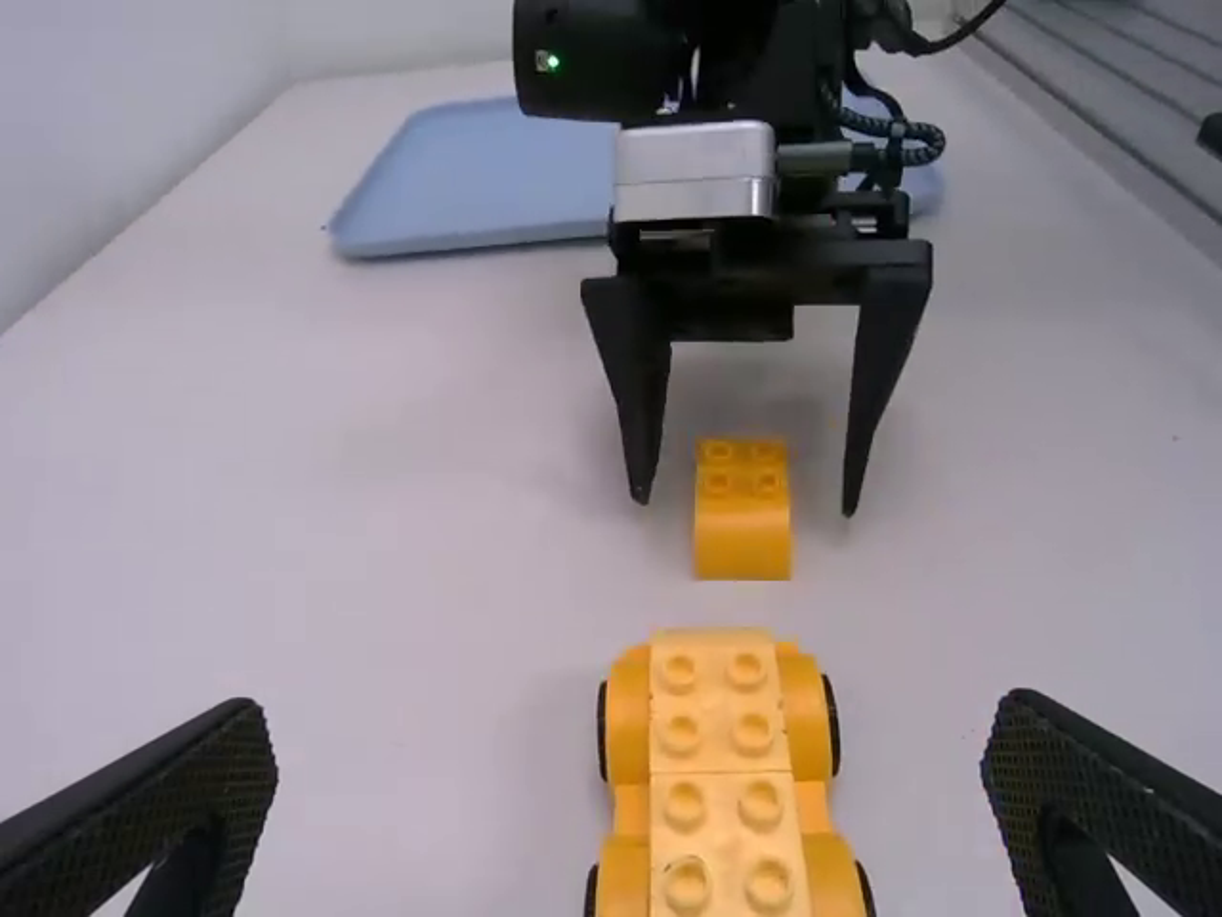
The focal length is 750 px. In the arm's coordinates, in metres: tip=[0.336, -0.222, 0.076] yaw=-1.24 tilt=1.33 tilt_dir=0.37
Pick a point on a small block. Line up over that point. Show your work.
Small block: pixel (739, 511)
Going straight down, the gripper lands: below the image
Offset right in the image ≈ 0.024 m
Offset up in the image ≈ 0.127 m
Image right, in the arm's axes = (cos(yaw), sin(yaw)) = (cos(-1.24), sin(-1.24)) = (0.325, -0.946)
Image up, in the arm's axes = (-sin(yaw), cos(yaw)) = (0.946, 0.325)
Move = offset right × image right + offset up × image up = 0.024 × (0.325, -0.946) + 0.127 × (0.946, 0.325) = (0.128, 0.019) m
Goal = tip + move = (0.336, -0.222) + (0.128, 0.019) = (0.464, -0.203) m
Distance to move = √(0.128² + 0.019²) = 0.129 m
Lined up before the move (within 0.02 m)? 0.129 ≥ 0.02, so no
